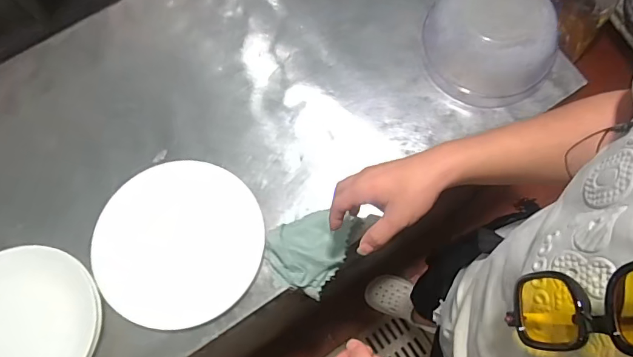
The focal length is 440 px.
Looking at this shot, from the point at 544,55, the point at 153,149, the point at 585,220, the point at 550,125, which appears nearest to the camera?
the point at 585,220

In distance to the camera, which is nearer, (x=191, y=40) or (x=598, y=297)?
(x=598, y=297)

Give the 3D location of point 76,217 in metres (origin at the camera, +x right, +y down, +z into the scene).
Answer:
(-0.363, 0.063, 0.736)

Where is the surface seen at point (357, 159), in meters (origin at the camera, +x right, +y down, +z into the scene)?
(0.069, -0.029, 0.717)

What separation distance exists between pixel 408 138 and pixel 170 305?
44.5 centimetres

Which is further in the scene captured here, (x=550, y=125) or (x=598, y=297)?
(x=550, y=125)

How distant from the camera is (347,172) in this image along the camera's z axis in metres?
0.713

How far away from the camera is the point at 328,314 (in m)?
1.410

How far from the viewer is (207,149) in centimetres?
75.2

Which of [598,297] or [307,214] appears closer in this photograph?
[598,297]

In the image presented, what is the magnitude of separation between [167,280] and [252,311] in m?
0.137

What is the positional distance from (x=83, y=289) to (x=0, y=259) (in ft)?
0.386

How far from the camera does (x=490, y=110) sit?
716 millimetres

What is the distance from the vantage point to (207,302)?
26.37 inches

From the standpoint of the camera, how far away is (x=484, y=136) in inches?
17.58

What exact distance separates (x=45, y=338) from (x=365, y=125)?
0.572 m

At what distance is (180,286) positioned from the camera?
0.687m

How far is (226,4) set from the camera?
33.33 inches

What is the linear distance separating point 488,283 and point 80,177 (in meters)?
0.637

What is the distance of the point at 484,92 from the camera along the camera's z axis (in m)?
0.710

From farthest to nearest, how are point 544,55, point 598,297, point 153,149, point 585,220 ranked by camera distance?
1. point 153,149
2. point 544,55
3. point 585,220
4. point 598,297

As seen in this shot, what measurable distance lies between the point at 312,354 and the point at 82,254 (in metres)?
0.882

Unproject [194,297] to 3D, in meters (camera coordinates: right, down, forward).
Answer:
(-0.176, 0.177, 0.677)
